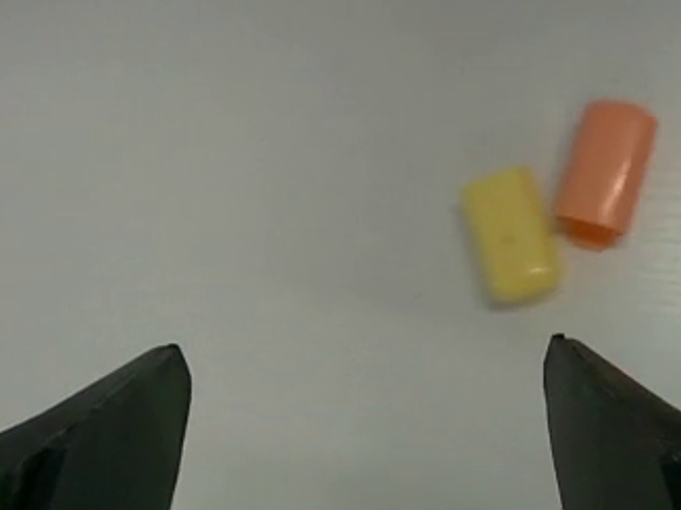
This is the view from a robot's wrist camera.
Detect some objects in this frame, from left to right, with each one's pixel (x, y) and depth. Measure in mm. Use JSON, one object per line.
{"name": "yellow block", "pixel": [517, 250], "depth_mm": 255}
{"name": "orange cylinder", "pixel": [600, 188], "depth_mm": 250}

